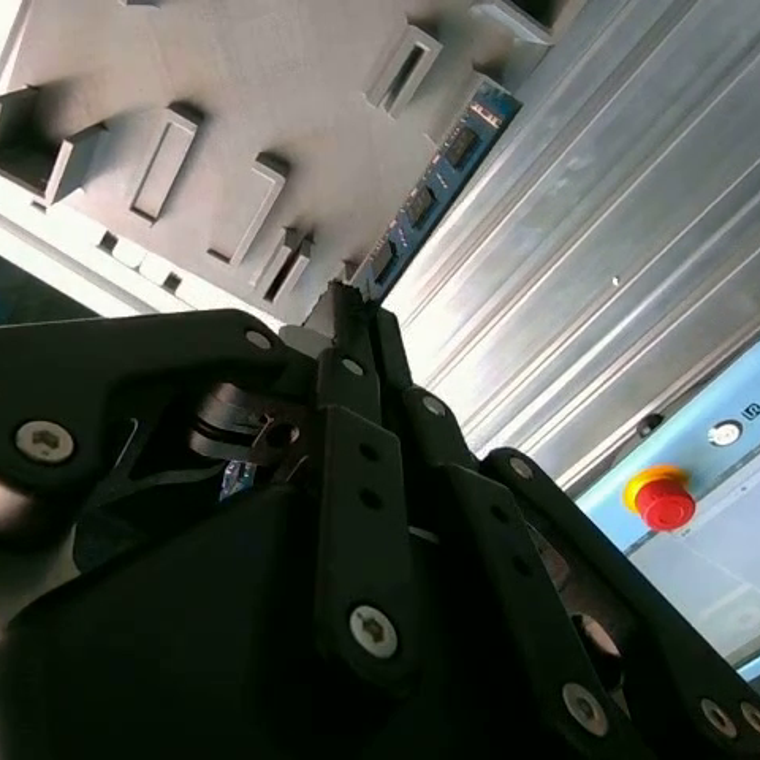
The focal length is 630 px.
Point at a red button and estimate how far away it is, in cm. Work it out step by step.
Pixel: (665, 505)
Opposite edges: (647, 484), (682, 525)
Size in the image = sqrt((682 - 647)**2 + (525 - 484)**2) = 54 px
Real size ~ 2.9 cm
Distance = focal length * real size / size in the image = 630 * 2.9 / 54 = 33.8 cm
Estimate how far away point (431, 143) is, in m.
0.300
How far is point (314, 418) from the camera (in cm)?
10.7
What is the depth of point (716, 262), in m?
0.331
